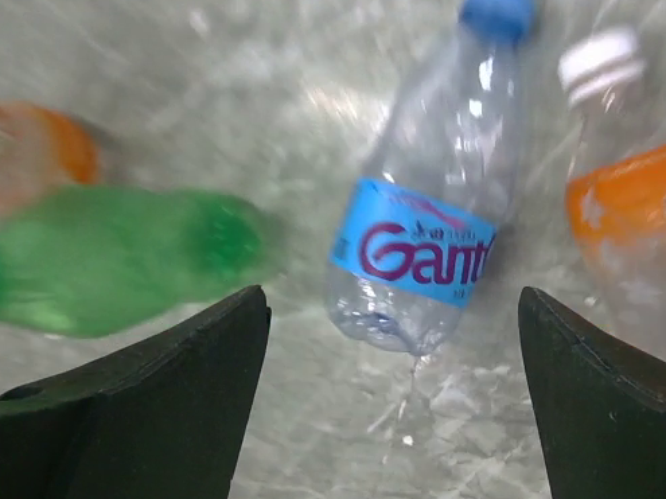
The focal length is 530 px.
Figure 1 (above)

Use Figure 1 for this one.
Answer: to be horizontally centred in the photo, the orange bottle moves left.
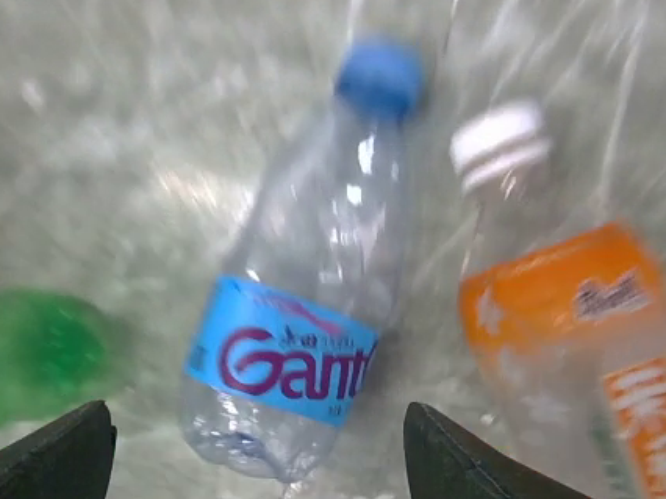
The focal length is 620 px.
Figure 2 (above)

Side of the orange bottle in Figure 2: right.
